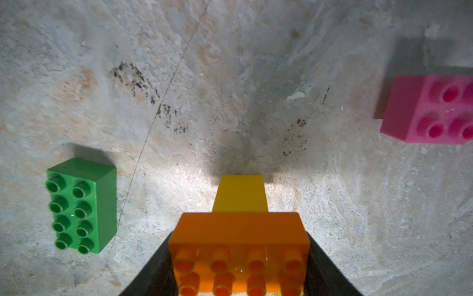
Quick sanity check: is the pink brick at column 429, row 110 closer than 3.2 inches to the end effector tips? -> No
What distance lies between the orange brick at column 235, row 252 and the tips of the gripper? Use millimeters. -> About 25 millimeters straight-line.
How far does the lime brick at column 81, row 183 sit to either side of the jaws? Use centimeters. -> About 10.5 centimeters to the left.
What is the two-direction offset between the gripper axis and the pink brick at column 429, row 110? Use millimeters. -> Move 93 millimeters to the right and 66 millimeters up.
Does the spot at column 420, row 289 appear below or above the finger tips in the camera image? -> The spot at column 420, row 289 appears below the finger tips in the camera image.
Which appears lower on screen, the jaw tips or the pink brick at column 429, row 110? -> The jaw tips are lower in the frame.
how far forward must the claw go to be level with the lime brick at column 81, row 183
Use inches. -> 0.9 inches forward.
